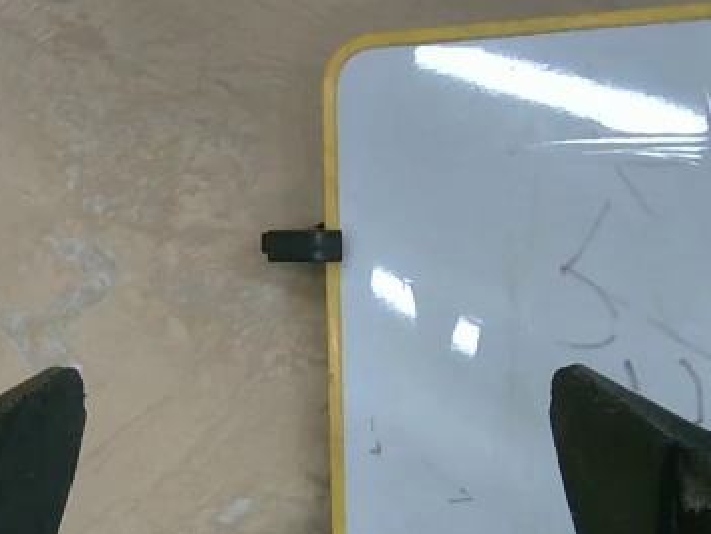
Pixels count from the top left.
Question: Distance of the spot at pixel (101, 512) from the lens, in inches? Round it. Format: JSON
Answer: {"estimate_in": 13}

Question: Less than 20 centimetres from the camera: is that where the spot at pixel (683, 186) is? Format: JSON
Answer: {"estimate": false}

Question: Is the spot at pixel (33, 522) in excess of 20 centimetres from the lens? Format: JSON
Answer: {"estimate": false}

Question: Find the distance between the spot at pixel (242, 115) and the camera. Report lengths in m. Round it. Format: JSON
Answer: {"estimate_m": 0.34}

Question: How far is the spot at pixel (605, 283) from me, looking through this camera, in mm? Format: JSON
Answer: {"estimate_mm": 303}

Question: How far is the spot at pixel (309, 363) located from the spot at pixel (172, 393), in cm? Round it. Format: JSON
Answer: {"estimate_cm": 6}

